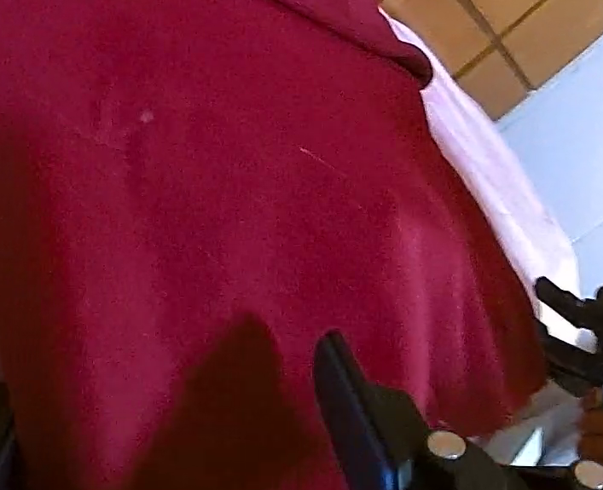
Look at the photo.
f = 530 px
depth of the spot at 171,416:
0.115 m
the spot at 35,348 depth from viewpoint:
0.097 m
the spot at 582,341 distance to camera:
0.438 m
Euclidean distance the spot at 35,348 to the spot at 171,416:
0.036 m
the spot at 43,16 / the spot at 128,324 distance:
0.117 m
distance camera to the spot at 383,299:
0.190 m
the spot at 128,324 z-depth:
0.117 m
